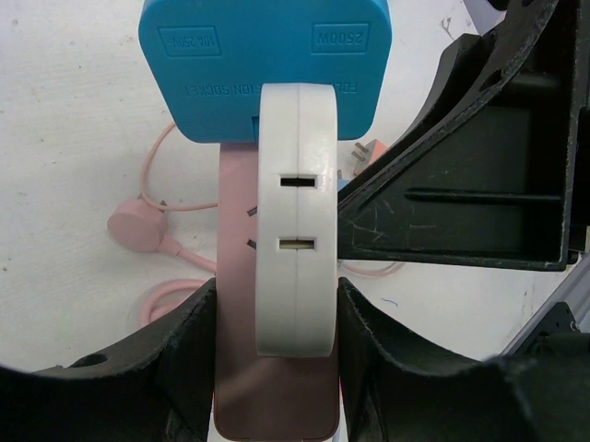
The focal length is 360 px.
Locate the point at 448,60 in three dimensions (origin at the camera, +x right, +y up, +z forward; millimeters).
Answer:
(68, 76, 165)

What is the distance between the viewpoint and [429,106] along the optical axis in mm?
160

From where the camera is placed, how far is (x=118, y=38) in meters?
0.292

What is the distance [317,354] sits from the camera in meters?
0.102

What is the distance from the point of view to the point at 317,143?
0.324 feet

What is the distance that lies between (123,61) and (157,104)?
0.043 m

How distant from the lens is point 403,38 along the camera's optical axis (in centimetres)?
49.9

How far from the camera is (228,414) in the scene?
0.121 meters

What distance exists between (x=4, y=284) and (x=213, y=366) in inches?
7.13

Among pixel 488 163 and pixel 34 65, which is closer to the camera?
pixel 488 163

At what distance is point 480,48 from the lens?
0.487ft

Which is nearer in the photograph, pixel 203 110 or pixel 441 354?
pixel 441 354

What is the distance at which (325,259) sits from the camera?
0.097 meters

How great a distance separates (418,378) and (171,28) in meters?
0.096

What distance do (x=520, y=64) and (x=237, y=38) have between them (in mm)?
92

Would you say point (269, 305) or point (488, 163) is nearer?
point (269, 305)

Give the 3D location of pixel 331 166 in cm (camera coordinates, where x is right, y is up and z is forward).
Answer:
(0.8, 1.6, 9.9)
